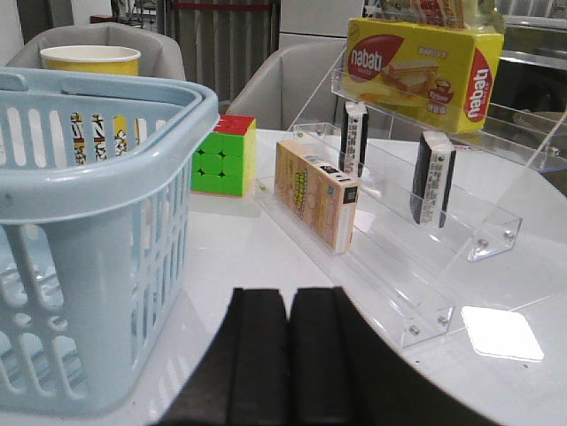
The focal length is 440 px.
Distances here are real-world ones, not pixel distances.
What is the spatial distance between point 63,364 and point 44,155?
21.0cm

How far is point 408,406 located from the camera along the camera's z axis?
7.1 centimetres

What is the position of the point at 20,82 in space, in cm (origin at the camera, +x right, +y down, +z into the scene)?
(-22.3, -10.3, 37.7)

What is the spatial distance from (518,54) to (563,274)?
0.24 metres

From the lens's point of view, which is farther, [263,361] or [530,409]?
[530,409]

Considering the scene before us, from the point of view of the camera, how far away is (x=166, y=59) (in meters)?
1.01

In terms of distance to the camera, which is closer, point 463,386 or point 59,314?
point 59,314

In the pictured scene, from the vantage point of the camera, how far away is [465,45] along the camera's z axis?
39.1 cm

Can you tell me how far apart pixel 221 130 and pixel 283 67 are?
52.1 centimetres

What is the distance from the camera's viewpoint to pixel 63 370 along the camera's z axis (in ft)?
0.86

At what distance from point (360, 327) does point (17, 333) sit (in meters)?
0.23

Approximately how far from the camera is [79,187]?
0.614ft

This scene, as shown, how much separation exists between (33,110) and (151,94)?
4.26 inches

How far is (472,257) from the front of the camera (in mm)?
353

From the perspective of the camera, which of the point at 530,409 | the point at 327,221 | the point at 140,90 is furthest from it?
the point at 327,221

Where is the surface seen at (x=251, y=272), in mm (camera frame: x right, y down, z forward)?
(-31, 71, 450)

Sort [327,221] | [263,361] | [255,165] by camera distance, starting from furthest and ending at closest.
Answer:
1. [255,165]
2. [327,221]
3. [263,361]

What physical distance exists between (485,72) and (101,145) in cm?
35.2

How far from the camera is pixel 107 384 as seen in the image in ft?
0.91

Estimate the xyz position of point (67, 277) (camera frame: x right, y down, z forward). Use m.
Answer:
(-0.107, 0.037, 0.221)

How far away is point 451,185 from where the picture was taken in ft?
1.25

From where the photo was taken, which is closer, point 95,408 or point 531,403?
point 95,408

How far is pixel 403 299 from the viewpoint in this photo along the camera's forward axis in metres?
0.42
